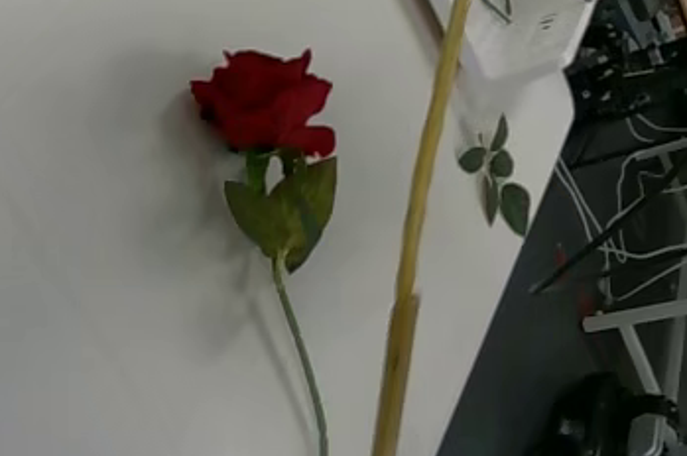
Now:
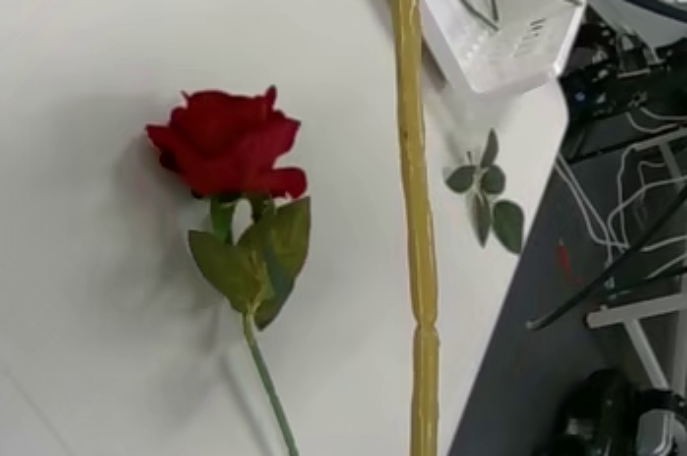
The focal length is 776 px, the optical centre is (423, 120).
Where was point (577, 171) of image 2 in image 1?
[578, 177]
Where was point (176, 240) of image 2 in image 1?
[213, 189]
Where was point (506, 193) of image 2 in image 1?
[514, 177]
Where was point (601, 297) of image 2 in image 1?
[597, 302]
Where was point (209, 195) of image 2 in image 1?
[245, 149]
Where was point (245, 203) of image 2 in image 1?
[276, 160]
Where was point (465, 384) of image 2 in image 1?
[470, 351]
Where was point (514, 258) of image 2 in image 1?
[519, 240]
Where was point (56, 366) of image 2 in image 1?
[107, 290]
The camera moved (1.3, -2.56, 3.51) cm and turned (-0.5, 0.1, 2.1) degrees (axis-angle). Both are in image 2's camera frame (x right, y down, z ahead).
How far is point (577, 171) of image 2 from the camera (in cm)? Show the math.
In image 1: (578, 177)
Lens distortion: small
Corrected for the turn = (578, 177) rotated by (0.5, -0.1, -2.1) degrees = (578, 164)
Parallax in y = 164 - 171 = -7 px, too small to triangulate
Depth: about 327.4 cm
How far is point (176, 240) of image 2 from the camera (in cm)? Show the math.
In image 1: (213, 189)
Lens distortion: small
Corrected for the turn = (213, 189) rotated by (0.5, -0.1, -2.1) degrees = (214, 190)
Parallax in y = 190 - 240 = -50 px
Pixels from centre = 190 - 120 = 70 px
Depth = (focal length * move down - pixels from centre * move ahead) / parallax = (776 * (-2.56) - 70 * 3.51) / (-50) = (-1986.56 - 245.7) / (-50) = -2232.26 / (-50) = 44.6 cm
